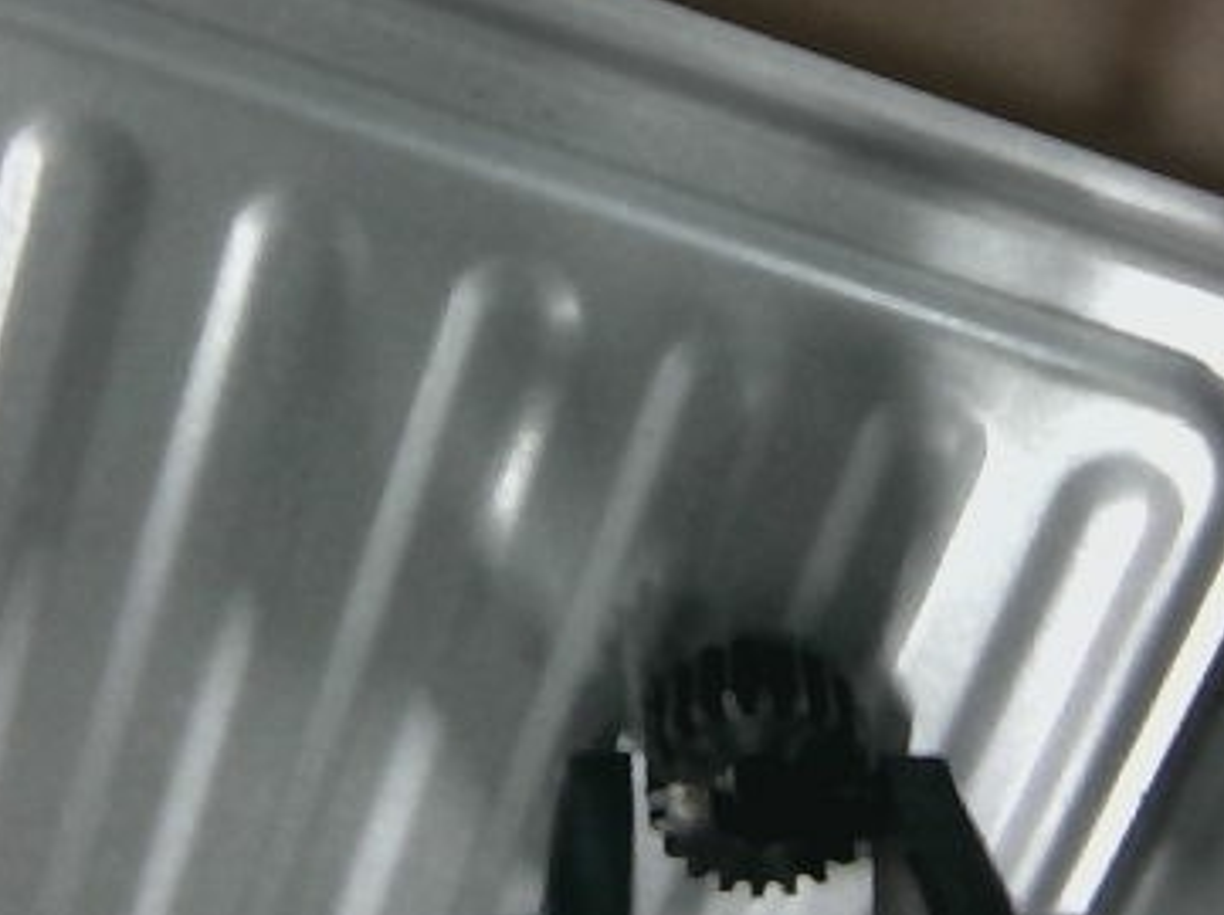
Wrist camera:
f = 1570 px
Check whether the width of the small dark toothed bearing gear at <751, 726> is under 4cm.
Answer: yes
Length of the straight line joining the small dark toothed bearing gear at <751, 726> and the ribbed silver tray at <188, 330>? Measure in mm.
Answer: 63
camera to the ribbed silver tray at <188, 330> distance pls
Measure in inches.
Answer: 5.6
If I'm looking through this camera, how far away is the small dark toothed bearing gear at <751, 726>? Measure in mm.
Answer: 143
